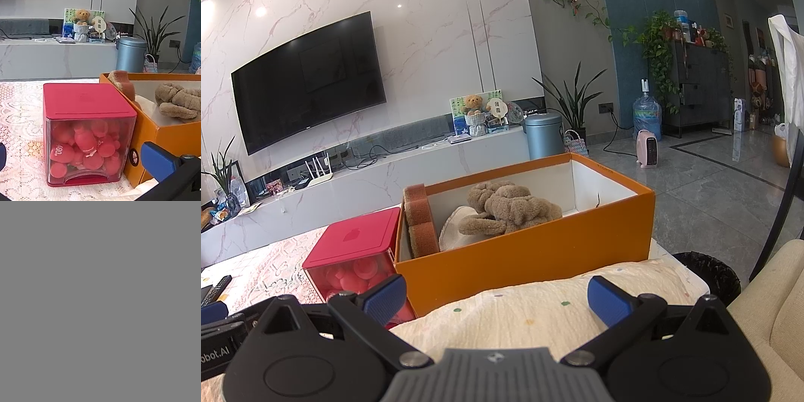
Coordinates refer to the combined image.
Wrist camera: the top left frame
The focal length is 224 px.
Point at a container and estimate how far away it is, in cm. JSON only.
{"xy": [87, 134], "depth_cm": 28.0}
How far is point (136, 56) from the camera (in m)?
1.788
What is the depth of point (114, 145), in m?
0.291
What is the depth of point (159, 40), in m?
2.069
